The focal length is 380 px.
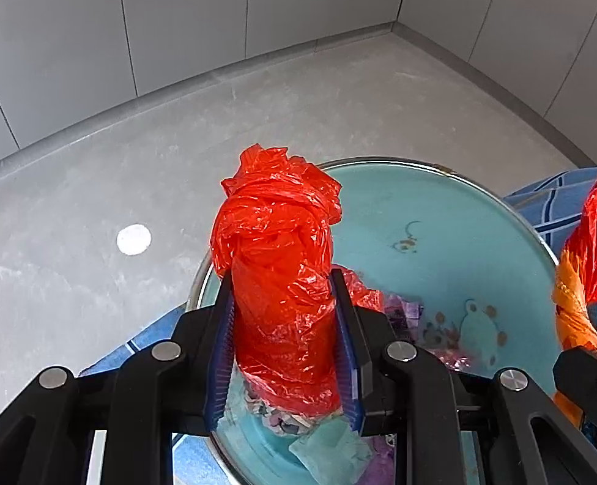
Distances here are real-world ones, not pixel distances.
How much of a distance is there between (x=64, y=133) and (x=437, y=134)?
121.5 centimetres

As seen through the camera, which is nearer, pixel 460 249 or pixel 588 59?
pixel 460 249

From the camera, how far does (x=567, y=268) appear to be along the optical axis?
0.132m

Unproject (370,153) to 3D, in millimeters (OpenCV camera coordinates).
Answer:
(221, -268, 1116)

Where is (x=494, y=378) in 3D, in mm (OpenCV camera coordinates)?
(44, 32, 73)

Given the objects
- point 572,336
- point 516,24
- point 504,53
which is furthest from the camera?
point 504,53

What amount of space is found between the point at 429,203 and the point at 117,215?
836 mm

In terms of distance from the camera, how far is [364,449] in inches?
9.24

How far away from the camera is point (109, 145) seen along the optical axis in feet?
3.258

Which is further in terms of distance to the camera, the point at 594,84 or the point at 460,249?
the point at 594,84

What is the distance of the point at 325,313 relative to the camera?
100mm

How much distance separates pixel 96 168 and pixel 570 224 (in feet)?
3.507

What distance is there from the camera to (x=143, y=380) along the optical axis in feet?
0.231

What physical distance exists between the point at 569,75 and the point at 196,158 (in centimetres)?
135.8

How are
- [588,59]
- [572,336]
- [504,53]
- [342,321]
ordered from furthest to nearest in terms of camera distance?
[504,53]
[588,59]
[572,336]
[342,321]

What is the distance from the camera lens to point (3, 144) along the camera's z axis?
0.783 metres

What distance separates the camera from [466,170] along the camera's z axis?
3.727 feet

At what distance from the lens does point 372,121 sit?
47.29 inches

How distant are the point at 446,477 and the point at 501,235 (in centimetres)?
21.6

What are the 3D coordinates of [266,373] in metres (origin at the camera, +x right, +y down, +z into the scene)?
(-0.009, 0.038, 0.105)

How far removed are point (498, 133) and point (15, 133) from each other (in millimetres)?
1630

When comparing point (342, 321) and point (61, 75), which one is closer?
point (342, 321)

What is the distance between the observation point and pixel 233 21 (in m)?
1.005
